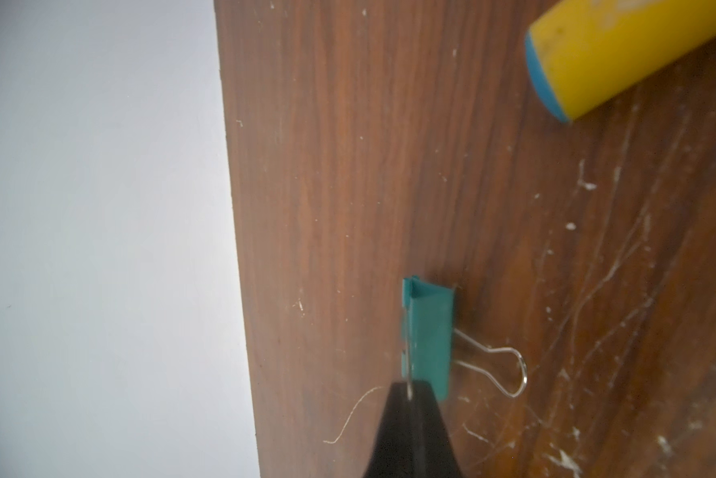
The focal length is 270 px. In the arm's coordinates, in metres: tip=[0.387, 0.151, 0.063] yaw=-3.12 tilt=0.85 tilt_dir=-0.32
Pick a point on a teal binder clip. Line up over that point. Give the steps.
Teal binder clip: at (422, 362)
Going straight down, the gripper lands at: (471, 346)
Error right in the picture: about -0.013 m
Error up in the picture: about -0.006 m
Picture right, in the arm's axes = (cos(yaw), sin(yaw)) = (cos(-3.12), sin(-3.12)) = (-1.000, -0.022)
Picture up, in the arm's axes = (-sin(yaw), cos(yaw)) = (0.022, -1.000)
Move = error right * picture right + error up * picture up = -0.013 * (-1.000, -0.022) + (-0.006) * (0.022, -1.000) = (0.013, 0.006) m
Target = tip + move = (0.387, 0.151) + (0.013, 0.006) = (0.400, 0.157) m
Distance to move = sqrt(0.013^2 + 0.006^2) = 0.014 m
Lined up before moving (within 0.02 m)? 0.014 < 0.02, so yes
